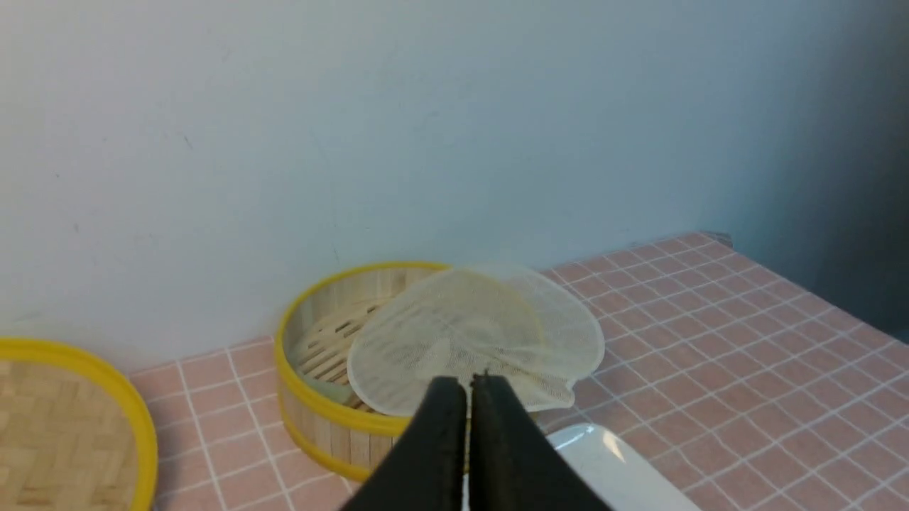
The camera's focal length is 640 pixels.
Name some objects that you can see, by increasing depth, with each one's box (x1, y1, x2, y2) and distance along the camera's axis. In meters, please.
- round woven bamboo tray: [0, 339, 158, 511], 0.522 m
- round bamboo basket: [275, 262, 447, 481], 0.655 m
- translucent white mesh fan: [347, 264, 604, 417], 0.660 m

